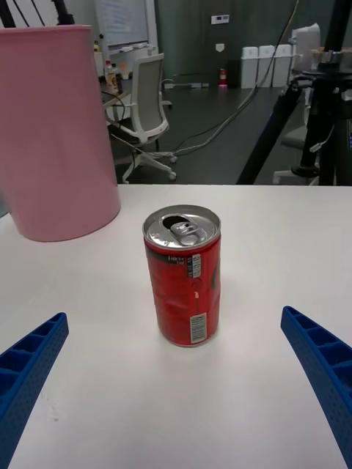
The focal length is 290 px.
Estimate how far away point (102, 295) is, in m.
0.286
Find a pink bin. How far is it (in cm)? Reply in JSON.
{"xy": [56, 133], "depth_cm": 29.8}
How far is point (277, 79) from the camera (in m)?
5.693
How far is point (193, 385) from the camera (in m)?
0.206
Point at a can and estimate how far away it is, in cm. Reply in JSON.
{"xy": [182, 275], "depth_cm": 18.5}
